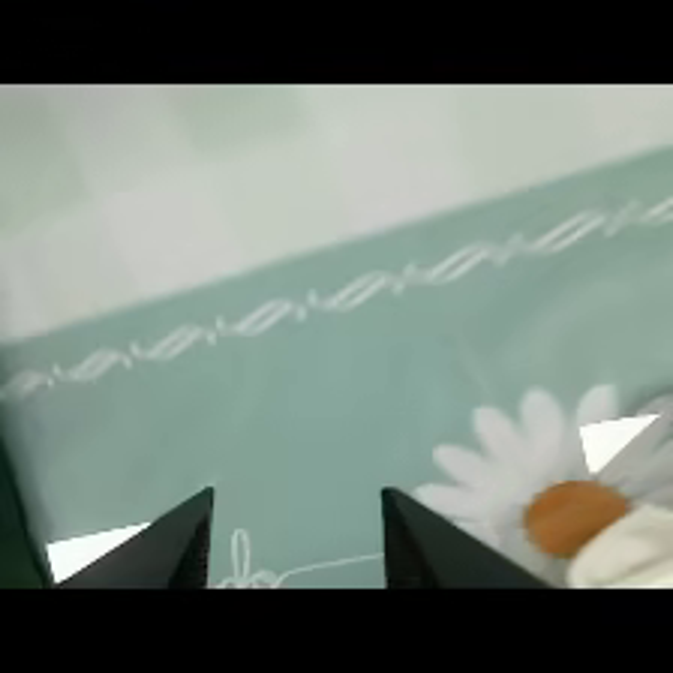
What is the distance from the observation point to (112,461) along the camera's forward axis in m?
0.310

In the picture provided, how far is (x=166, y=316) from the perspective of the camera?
27.7cm

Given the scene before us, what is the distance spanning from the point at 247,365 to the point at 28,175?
0.110 metres

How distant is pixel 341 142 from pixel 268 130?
2.6 centimetres

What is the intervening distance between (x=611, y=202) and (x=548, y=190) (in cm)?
2.2

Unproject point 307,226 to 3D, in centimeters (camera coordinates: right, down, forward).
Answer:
(0.6, -5.5, 25.5)

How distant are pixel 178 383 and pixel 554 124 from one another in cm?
17.1

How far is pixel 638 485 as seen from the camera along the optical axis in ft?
0.914

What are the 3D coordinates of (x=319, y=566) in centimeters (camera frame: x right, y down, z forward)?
(1.3, 9.0, 32.0)

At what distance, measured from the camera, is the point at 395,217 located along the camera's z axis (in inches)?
9.86

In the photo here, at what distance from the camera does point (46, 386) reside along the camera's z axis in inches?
11.73

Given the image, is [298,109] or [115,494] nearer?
[298,109]

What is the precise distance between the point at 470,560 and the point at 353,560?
0.180 metres

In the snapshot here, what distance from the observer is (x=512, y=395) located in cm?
27.2

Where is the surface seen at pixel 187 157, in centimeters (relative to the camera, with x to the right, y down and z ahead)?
(-3.8, -7.8, 25.0)

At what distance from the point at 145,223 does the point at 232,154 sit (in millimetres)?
43

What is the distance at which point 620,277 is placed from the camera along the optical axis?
9.80 inches

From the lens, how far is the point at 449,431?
0.925 ft

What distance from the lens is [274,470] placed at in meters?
0.301
